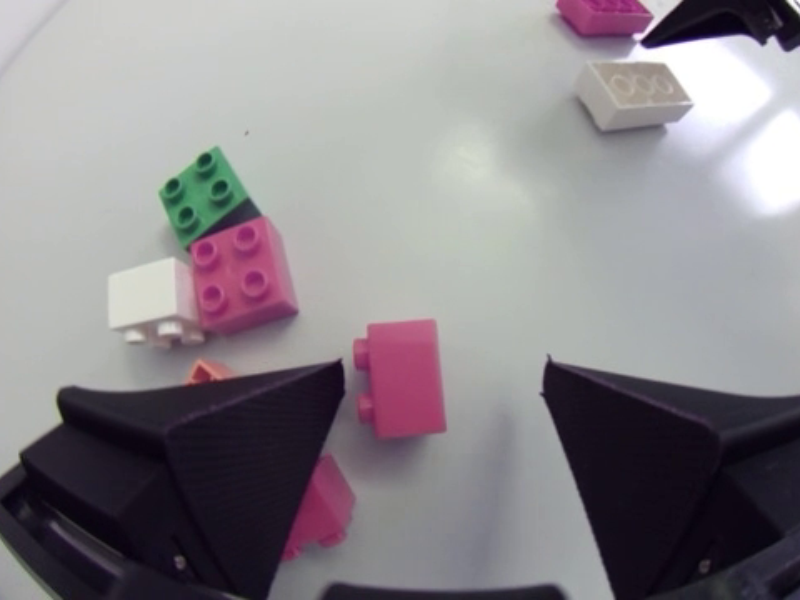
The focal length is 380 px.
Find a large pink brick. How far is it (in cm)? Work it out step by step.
Location: (397, 350)
Edge pixels: (393, 323), (403, 435)
Size in the image = sqrt((403 - 393)^2 + (435 - 323)^2) = 112 px
Actual size ≈ 3.1 cm
Distance from the camera = focal length * actual size / size in the image = 380 * 3.1 / 112 = 10.5 cm
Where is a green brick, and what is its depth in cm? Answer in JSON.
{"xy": [209, 205], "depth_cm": 11.8}
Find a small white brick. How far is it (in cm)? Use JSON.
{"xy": [152, 315], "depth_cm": 9.3}
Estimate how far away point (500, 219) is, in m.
0.15
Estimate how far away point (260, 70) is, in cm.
15.9
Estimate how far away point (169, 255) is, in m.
0.13
